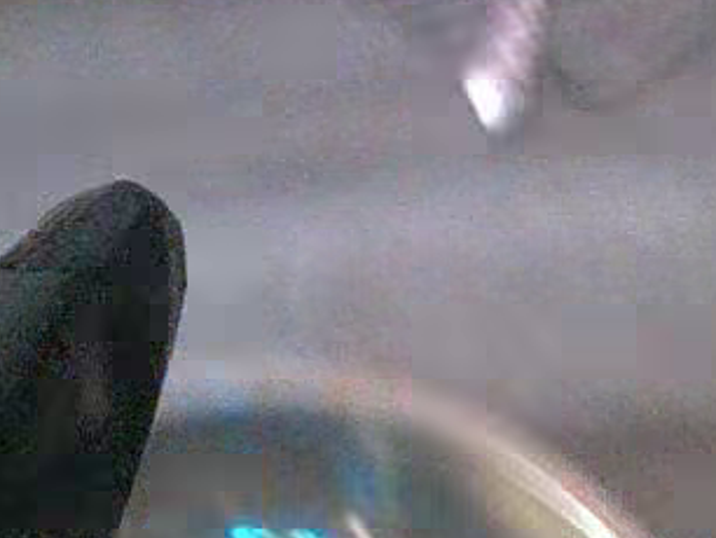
Which is at less depth: the spot at pixel <104, 312> or the spot at pixel <436, 50>? spot at pixel <104, 312>
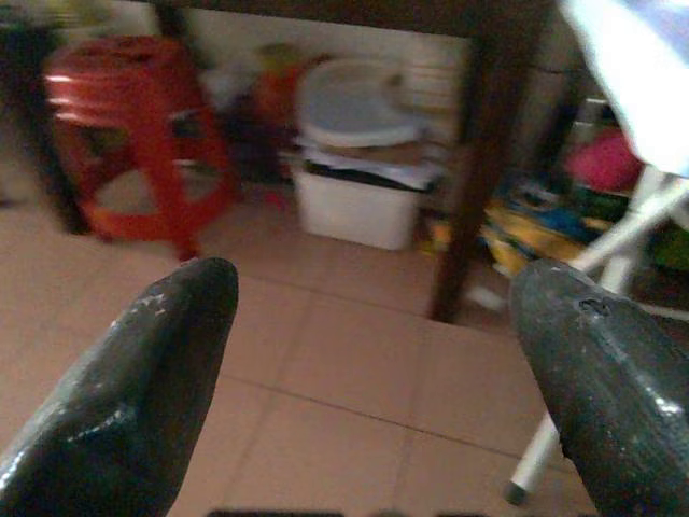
Which is at less depth: the spot at pixel <349, 363> or the spot at pixel <181, 425>? spot at pixel <181, 425>
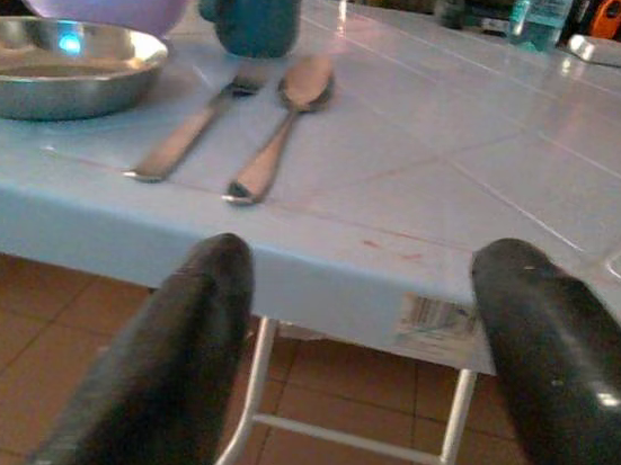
Which is at less depth: the spot at pixel <434, 237> or the spot at pixel <473, 132>? spot at pixel <434, 237>
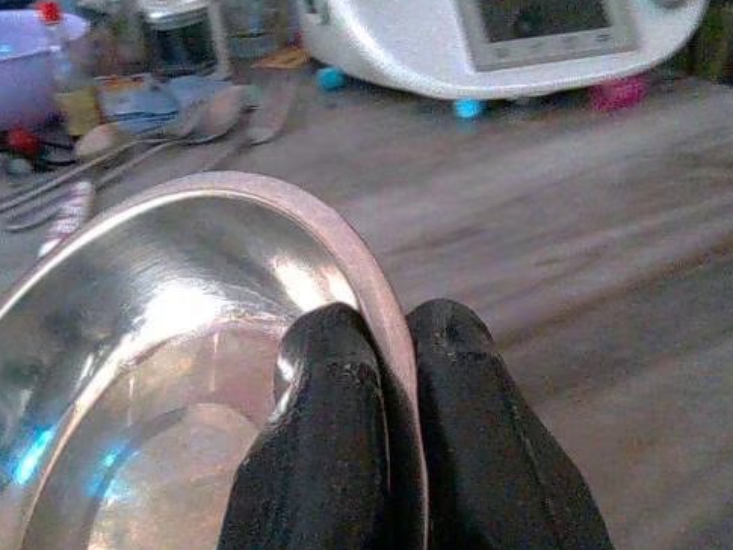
Which is at less depth: the spot at pixel <105, 494> or the spot at pixel <354, 115>? spot at pixel <105, 494>
